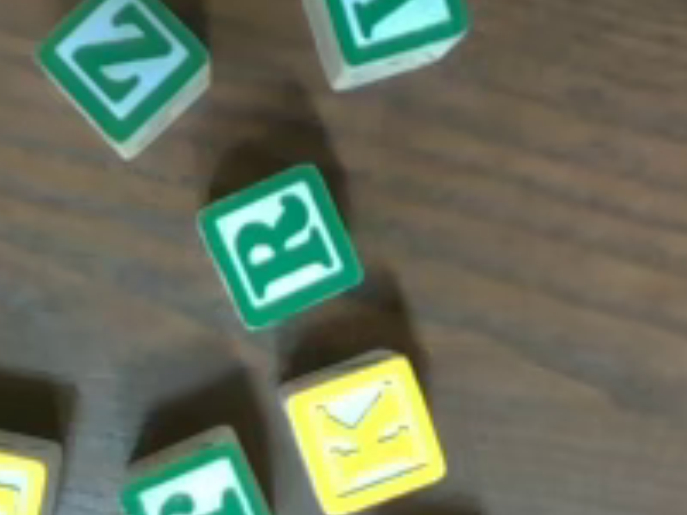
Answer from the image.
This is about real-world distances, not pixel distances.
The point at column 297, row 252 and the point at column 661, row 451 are 11cm apart.
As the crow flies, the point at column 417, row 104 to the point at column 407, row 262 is 4cm.
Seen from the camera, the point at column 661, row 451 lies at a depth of 30cm.
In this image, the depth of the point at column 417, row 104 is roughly 29cm.
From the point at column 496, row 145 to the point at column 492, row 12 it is 3cm.
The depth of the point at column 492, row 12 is 29cm.
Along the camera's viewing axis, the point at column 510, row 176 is 29cm out.
